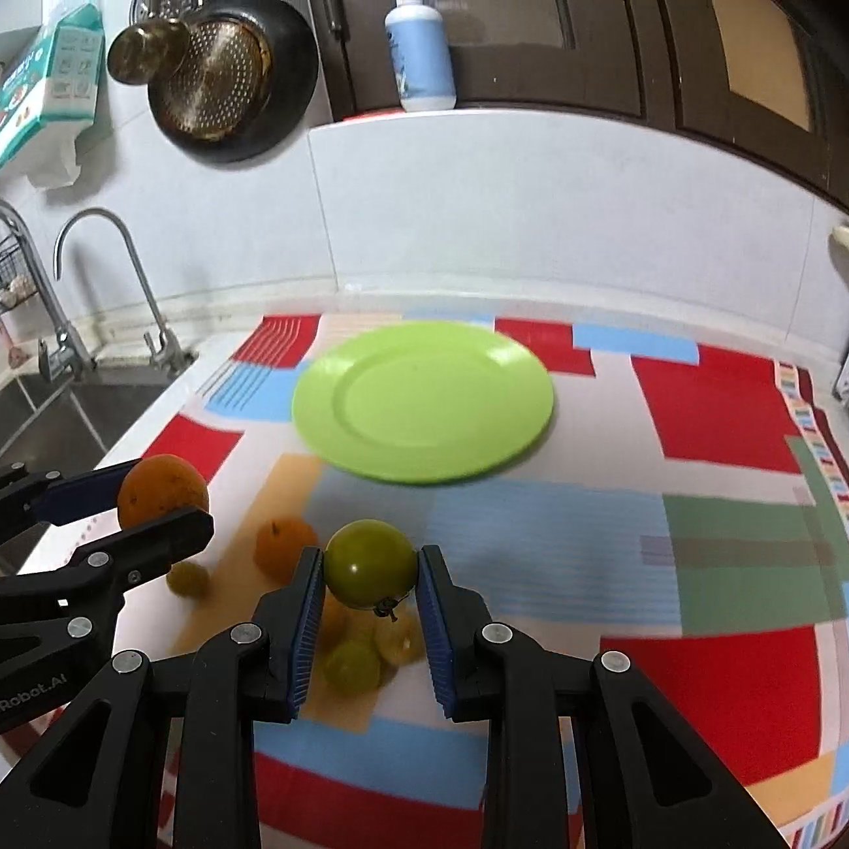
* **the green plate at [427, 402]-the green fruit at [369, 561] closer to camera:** the green fruit
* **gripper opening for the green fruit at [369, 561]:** 1.0 inches
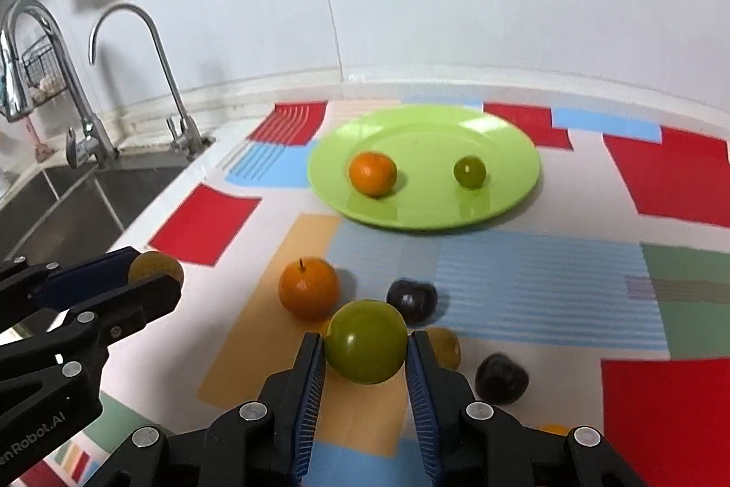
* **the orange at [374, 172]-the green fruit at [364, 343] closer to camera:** the green fruit
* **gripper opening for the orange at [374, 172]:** 1.6 inches
